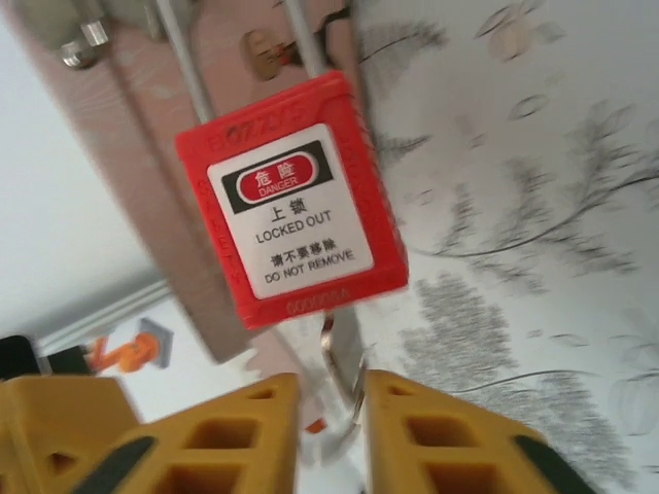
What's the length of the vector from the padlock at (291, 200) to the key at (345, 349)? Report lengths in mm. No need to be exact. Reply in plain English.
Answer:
Looks like 41 mm.
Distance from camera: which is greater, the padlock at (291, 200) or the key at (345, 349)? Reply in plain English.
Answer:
The key sits farther back.
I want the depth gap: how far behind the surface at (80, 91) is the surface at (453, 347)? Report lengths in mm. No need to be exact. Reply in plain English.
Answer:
The surface at (453, 347) is farther by 55 mm.
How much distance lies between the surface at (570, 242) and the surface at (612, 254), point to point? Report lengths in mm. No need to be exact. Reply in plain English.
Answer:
Somewhere around 9 mm.
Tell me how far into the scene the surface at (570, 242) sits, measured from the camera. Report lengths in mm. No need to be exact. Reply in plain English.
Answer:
It's 94 mm away.
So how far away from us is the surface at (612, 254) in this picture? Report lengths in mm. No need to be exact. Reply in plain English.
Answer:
The surface at (612, 254) sits about 86 mm away.
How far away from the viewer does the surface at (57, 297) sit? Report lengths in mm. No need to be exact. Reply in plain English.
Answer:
767 mm from the camera.
